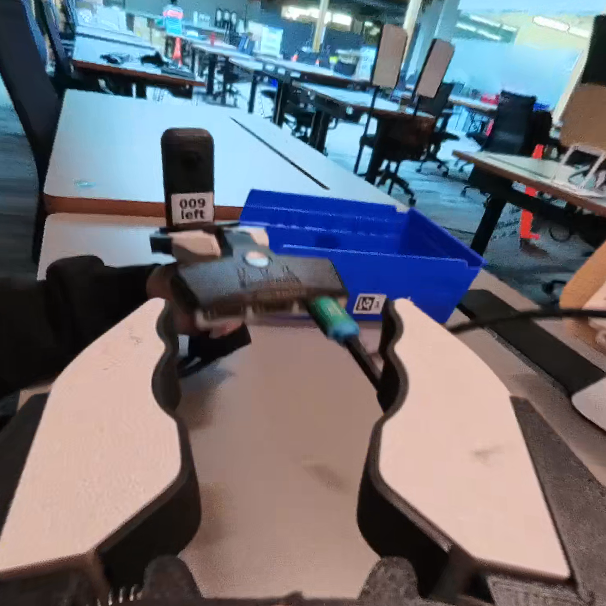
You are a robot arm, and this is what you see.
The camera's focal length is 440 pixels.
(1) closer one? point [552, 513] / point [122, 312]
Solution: point [552, 513]
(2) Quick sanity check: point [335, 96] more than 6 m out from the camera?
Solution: No
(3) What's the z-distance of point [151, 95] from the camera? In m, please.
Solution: 3.411
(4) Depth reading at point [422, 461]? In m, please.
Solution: 0.075
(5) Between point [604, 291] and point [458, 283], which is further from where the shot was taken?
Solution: point [458, 283]
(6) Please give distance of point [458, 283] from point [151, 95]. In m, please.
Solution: 3.499
